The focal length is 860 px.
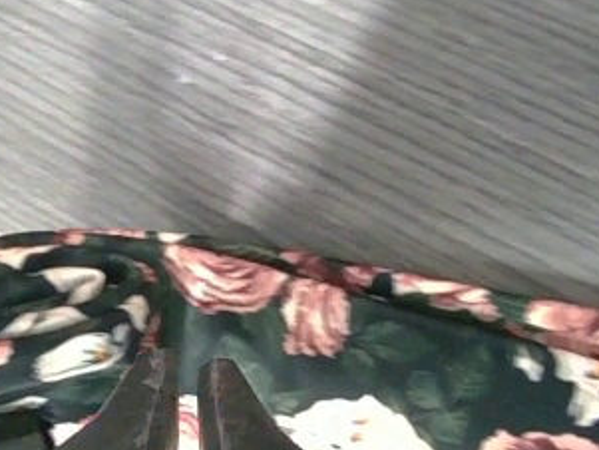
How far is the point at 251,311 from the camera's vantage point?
0.16m

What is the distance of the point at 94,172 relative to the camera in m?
0.18

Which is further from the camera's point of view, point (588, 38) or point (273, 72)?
point (273, 72)

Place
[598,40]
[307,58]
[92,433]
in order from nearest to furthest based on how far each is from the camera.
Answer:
1. [92,433]
2. [598,40]
3. [307,58]

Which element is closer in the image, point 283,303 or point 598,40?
point 598,40

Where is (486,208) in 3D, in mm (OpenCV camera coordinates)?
(29, -2, 139)

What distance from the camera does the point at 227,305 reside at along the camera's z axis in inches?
6.19

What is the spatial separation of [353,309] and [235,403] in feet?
0.13

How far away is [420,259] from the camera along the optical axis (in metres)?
0.15

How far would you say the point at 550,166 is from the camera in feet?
0.43

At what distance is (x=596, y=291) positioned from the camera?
0.447ft

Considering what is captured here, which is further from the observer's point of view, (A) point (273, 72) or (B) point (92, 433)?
(A) point (273, 72)

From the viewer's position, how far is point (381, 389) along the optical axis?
0.493 feet

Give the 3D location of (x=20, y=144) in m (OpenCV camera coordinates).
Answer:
(-0.061, -0.018, 0.185)

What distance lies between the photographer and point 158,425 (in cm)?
11.0

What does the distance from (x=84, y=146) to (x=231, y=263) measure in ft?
0.14

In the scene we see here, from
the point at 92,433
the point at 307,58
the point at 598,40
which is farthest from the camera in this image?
the point at 307,58

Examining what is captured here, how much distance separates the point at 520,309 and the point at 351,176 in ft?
0.11

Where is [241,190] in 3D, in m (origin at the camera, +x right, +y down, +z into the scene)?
(-0.011, -0.006, 0.161)

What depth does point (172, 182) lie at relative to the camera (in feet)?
0.55

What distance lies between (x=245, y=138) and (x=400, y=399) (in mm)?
53

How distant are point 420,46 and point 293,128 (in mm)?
28

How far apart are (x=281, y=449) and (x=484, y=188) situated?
0.06 meters
